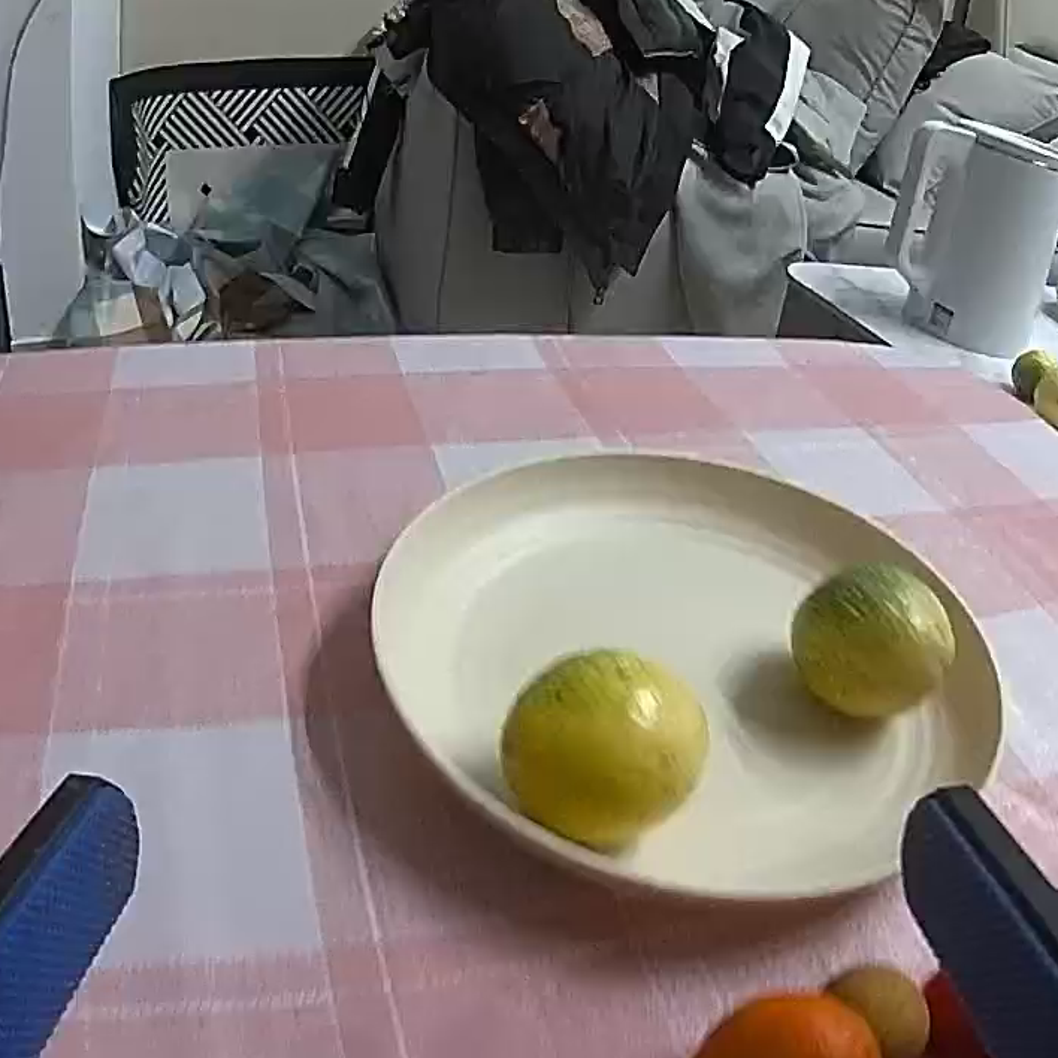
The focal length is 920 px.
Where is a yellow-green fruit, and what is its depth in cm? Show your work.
Location: (604, 744)
Edges: (514, 703), (691, 791)
Span in pixels = √((691 - 514)² + (791 - 703)²) = 198 px
True span ≈ 4.6 cm
Depth = focal length × true span / span in pixels = 920 × 4.6 / 198 = 21.4 cm
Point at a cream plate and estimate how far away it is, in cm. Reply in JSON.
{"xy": [688, 562], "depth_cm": 33.2}
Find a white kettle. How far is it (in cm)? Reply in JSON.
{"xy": [987, 192], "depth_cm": 77.9}
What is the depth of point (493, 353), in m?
0.484
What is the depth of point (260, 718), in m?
0.256
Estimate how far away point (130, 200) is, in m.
1.612
